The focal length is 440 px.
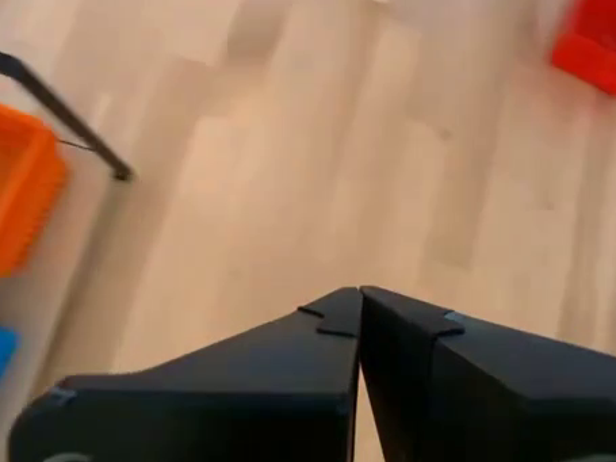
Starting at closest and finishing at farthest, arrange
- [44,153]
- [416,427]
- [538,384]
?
1. [538,384]
2. [416,427]
3. [44,153]

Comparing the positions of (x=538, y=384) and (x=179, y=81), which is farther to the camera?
(x=179, y=81)

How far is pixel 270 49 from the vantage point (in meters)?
0.442

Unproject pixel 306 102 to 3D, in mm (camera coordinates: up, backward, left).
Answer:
(127, -435, 1)

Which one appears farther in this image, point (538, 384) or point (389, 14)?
point (389, 14)

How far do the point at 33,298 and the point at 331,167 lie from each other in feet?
0.893

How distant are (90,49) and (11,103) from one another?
0.086 metres

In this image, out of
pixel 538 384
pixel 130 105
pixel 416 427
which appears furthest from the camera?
pixel 130 105

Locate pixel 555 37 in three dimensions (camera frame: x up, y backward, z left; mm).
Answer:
(219, -485, -280)

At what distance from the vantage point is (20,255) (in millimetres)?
320

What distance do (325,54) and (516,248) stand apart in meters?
0.276

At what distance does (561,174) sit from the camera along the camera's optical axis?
0.456 m

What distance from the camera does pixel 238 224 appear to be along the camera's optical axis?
40.5cm

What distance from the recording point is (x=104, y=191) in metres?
0.357

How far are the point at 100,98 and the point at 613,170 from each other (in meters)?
0.531

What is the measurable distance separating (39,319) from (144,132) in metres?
0.183

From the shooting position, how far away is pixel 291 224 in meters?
0.411

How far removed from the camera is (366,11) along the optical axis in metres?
0.463

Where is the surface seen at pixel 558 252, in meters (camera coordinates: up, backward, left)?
(-0.022, -0.440, -0.256)

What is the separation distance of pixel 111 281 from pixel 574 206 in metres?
0.461

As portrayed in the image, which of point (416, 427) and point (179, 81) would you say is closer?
point (416, 427)

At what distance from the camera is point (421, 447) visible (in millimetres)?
69

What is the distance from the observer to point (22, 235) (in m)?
0.308
